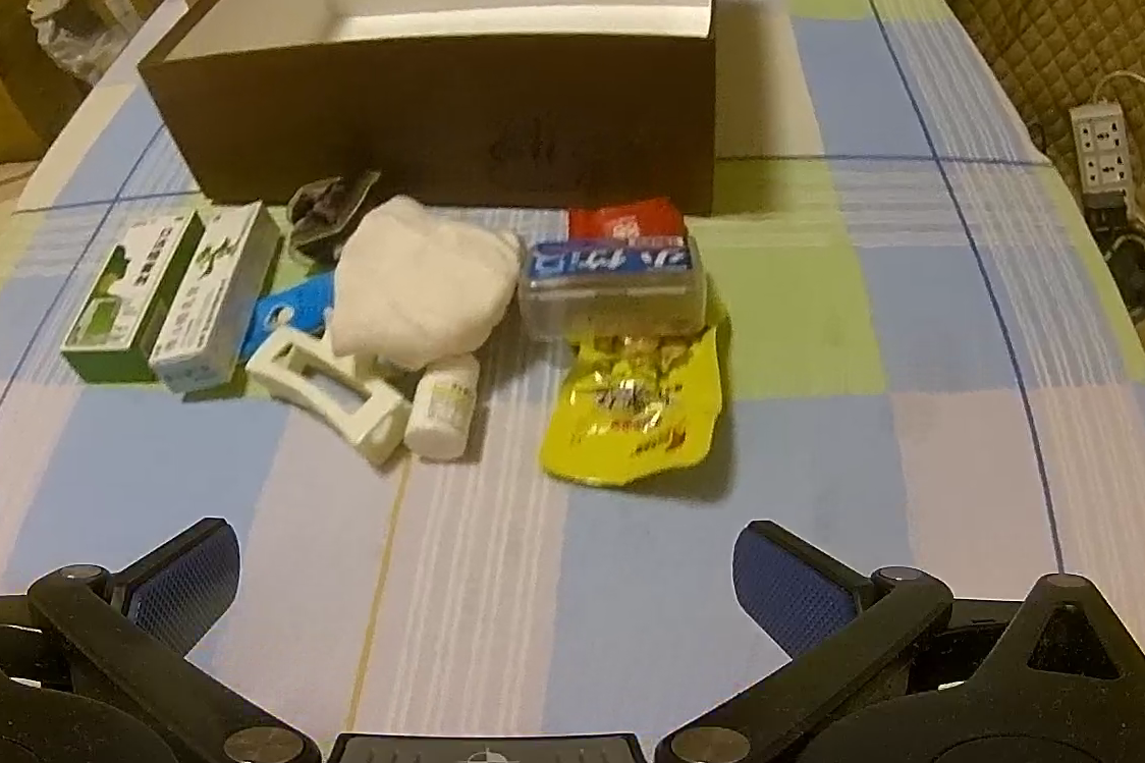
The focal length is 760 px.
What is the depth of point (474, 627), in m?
0.29
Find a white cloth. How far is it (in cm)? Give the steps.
Pixel: (423, 285)
Opposite edges: (338, 264), (500, 318)
Apparent size = sqrt((500 - 338)^2 + (318 - 264)^2) = 171 px
Actual size ≈ 8.0 cm
Distance = focal length * actual size / apparent size = 760 * 8.0 / 171 = 35.6 cm
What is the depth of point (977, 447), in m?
0.29
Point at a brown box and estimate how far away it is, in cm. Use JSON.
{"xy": [485, 41], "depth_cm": 35.5}
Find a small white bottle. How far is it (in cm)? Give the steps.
Pixel: (445, 395)
Opposite edges: (431, 460), (453, 358)
Apparent size = sqrt((453 - 431)^2 + (460 - 358)^2) = 104 px
Actual size ≈ 4.8 cm
Distance = focal length * actual size / apparent size = 760 * 4.8 / 104 = 35.1 cm
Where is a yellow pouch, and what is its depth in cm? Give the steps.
Pixel: (638, 404)
Opposite edges: (550, 422), (722, 389)
Apparent size = sqrt((722 - 550)^2 + (422 - 389)^2) = 175 px
Actual size ≈ 7.8 cm
Distance = focal length * actual size / apparent size = 760 * 7.8 / 175 = 33.9 cm
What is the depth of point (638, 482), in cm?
32.1
